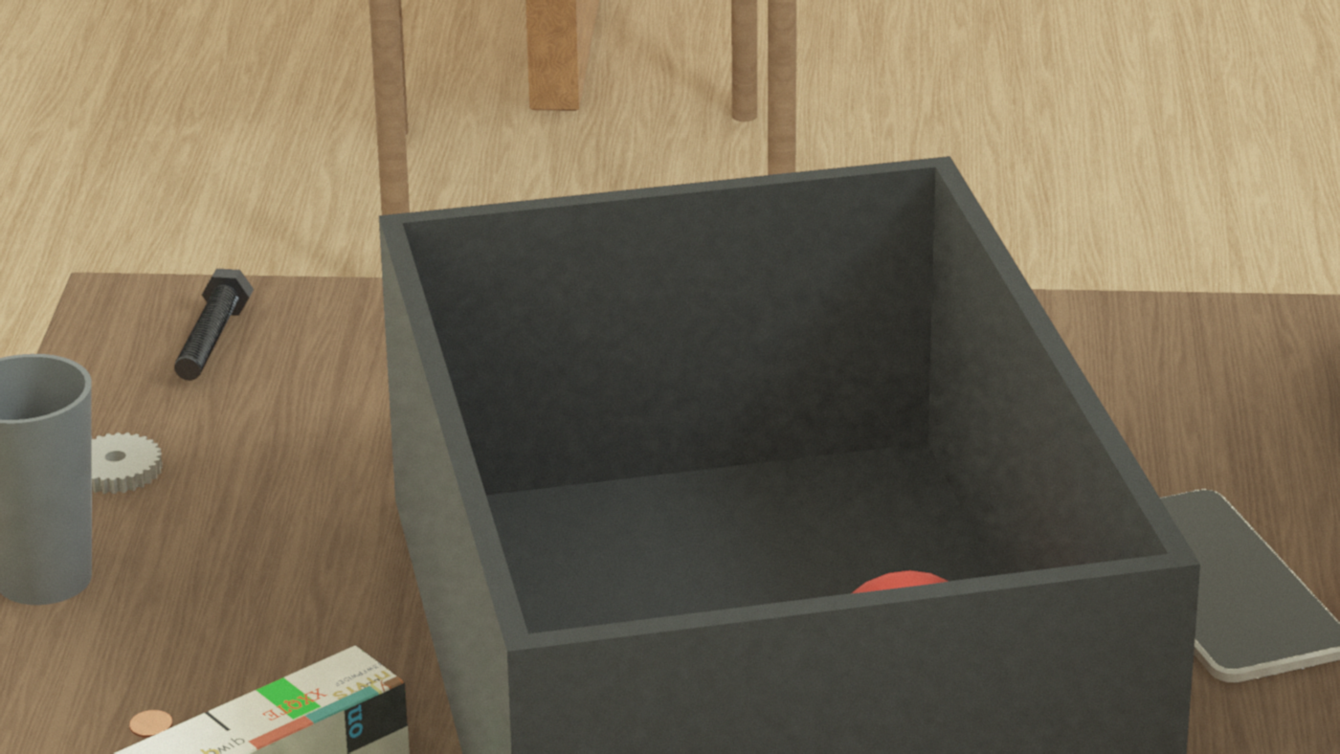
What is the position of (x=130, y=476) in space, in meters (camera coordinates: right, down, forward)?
(-0.287, 0.053, 1.925)

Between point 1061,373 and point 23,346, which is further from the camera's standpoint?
point 23,346

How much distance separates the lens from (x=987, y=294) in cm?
179.8

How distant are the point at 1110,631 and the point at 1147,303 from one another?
570 mm

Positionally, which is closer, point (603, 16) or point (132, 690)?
point (132, 690)

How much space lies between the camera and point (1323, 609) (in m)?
1.80

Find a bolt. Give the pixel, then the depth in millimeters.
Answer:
[212,320], 2052 millimeters

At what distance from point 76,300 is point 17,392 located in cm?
28.5

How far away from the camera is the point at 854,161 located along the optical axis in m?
3.84

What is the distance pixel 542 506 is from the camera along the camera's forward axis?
1.90 meters

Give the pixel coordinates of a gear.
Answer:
(123, 462)

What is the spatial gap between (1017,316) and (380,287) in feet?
1.66

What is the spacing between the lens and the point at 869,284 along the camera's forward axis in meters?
1.90

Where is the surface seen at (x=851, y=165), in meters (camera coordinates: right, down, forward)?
(0.192, -0.225, 3.835)

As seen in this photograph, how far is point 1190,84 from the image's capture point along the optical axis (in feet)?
13.11

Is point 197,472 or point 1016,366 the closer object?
point 1016,366

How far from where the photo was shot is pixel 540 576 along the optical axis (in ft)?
6.06

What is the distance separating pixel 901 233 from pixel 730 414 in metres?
0.13

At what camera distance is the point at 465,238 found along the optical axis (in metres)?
1.84
